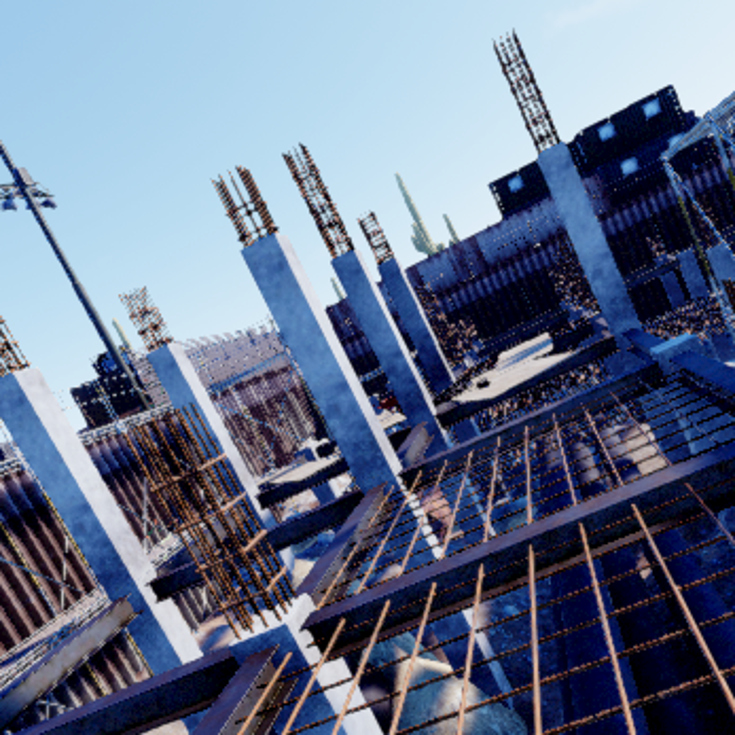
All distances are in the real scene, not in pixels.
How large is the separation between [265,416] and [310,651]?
2861cm

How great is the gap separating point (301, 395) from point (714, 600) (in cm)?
3313

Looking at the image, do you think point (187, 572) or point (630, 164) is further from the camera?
point (630, 164)

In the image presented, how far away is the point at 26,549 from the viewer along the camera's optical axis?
18134 millimetres

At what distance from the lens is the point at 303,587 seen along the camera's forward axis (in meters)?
7.19

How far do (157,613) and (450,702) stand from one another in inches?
211

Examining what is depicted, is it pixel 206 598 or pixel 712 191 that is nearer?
pixel 206 598

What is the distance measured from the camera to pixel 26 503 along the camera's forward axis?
18.7 m

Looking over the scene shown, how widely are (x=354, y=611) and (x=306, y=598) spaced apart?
59cm

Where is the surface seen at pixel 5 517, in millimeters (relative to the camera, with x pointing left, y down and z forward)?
(8998, 3916, 18075)

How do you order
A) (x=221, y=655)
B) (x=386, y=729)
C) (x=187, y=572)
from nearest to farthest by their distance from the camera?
(x=221, y=655), (x=386, y=729), (x=187, y=572)

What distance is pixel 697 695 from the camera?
24.6 ft

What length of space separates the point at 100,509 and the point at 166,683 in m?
6.35

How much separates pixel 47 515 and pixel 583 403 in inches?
603

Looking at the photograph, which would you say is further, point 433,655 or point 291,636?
point 433,655

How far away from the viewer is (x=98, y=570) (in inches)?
475

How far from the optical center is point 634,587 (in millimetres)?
9132

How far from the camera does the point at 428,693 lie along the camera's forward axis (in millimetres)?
10681

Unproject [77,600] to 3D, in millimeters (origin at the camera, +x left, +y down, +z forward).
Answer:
(7635, 6333, 18668)

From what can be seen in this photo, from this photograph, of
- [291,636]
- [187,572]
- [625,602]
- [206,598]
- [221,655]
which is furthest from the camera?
[206,598]

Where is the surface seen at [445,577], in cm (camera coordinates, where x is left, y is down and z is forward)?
(-71, 186, 576)

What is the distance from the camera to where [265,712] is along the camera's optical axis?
16.6 feet

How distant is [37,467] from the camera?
39.5 feet
